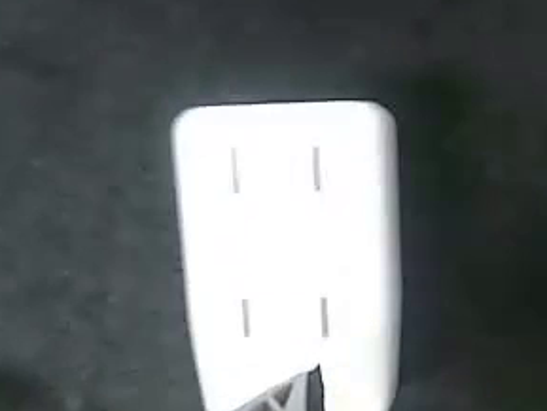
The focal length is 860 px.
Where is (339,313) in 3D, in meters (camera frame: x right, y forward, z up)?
(0.010, 0.130, -0.016)

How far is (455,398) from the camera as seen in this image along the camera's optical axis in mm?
144

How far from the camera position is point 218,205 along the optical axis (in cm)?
13.4

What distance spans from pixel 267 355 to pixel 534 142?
55mm

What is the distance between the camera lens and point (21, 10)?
0.16 metres

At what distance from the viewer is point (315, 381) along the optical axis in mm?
119

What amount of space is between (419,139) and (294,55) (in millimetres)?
25

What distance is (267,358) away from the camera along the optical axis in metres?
0.13

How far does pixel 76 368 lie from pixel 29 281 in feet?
0.06

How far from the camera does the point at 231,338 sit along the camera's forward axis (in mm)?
135

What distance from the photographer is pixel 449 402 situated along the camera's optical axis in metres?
0.14

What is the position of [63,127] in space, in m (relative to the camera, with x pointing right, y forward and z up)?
(-0.037, 0.158, 0.013)

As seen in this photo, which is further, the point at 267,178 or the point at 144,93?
the point at 144,93

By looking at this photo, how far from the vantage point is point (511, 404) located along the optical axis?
142 mm

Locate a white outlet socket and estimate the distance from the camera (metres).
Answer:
(288,258), 0.131 metres

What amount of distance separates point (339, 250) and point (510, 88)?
40 mm
